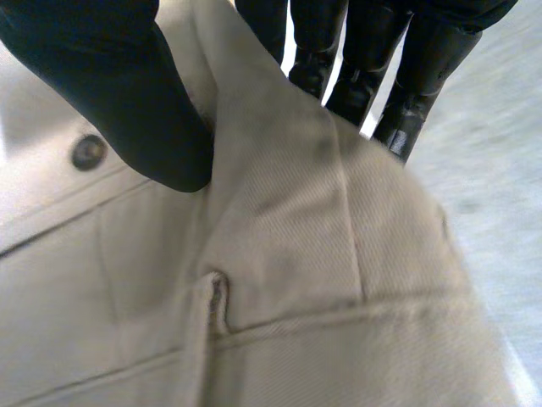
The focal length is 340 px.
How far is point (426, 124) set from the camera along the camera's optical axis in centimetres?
62.0

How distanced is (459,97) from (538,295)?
34.9 cm

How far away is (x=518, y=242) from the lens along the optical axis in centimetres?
53.9

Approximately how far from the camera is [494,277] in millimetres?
567

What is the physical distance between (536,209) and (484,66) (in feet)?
0.811

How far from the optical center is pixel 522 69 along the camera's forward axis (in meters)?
0.517

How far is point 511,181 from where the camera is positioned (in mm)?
539

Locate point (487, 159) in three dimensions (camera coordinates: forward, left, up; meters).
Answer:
(0.559, -0.370, 0.069)

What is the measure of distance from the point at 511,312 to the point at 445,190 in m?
0.230

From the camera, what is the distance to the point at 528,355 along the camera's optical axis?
0.544 meters

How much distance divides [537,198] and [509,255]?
0.102 metres

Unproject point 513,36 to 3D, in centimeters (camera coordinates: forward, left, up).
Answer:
(52.1, -38.6, 25.8)

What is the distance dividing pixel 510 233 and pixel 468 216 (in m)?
0.066

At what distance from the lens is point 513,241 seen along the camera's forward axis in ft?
1.783

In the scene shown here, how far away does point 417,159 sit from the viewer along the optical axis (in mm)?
640

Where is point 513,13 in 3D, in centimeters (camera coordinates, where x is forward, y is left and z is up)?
(51.9, -38.5, 29.2)

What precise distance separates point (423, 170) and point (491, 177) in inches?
4.47

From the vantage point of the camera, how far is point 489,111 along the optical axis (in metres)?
0.551
